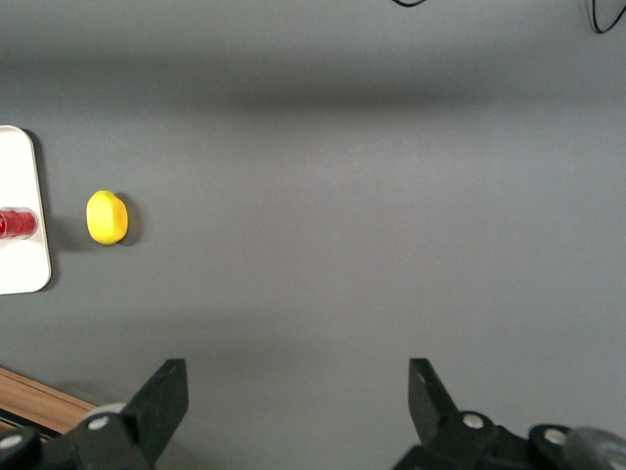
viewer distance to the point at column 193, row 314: 0.603 m.
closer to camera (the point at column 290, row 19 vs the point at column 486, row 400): The point at column 290, row 19.
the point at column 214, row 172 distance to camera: 0.578 m.
